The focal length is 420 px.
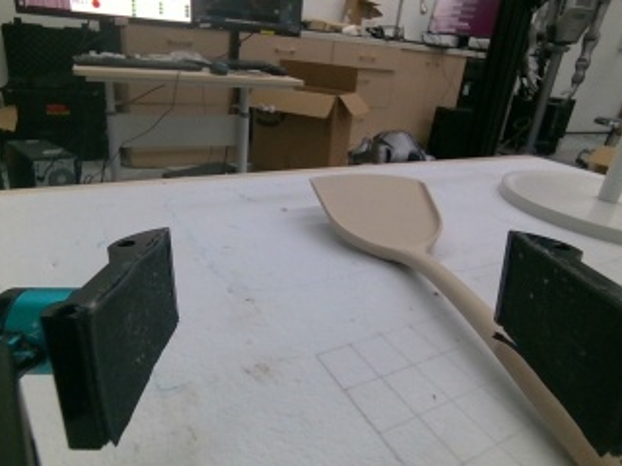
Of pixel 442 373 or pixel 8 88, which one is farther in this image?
pixel 8 88

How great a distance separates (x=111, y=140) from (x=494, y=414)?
1.895 meters

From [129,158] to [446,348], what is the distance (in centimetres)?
244.7

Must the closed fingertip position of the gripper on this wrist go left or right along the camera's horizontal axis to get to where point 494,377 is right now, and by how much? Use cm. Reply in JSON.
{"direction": "right", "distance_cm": 7.8}

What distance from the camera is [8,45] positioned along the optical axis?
2.168 m

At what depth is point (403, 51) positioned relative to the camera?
2900 millimetres

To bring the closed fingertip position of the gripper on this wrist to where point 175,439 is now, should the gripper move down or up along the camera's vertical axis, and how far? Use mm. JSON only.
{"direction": "down", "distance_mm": 65}

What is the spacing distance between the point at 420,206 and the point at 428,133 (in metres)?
3.136

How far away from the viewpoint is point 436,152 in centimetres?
302.2

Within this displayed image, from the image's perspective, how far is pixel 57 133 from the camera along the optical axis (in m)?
2.183

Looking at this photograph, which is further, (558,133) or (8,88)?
(558,133)

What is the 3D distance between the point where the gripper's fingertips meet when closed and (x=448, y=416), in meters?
0.101

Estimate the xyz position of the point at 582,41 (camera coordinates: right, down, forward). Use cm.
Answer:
(216.9, -153.5, 342.9)

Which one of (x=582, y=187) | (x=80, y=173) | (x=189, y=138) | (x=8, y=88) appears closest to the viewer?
(x=582, y=187)

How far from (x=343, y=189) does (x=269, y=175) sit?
14.9cm

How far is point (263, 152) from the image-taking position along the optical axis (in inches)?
99.14

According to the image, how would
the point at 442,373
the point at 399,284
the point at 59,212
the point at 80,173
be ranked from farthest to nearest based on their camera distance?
the point at 80,173, the point at 59,212, the point at 399,284, the point at 442,373

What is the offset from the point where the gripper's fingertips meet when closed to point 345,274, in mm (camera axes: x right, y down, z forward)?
(16, 21, 161)

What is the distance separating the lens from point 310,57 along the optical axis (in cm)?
259.3

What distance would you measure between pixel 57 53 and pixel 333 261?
2.547m

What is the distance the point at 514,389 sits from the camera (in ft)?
0.626

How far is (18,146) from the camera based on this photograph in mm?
1483

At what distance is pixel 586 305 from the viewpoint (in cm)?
7.4

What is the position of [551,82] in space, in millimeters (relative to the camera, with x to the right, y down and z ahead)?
(1839, -1157, 3280)

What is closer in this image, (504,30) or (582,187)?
(582,187)

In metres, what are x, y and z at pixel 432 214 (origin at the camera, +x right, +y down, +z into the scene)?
(0.097, -0.015, 0.341)

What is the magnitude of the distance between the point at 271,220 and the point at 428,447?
22.4 centimetres
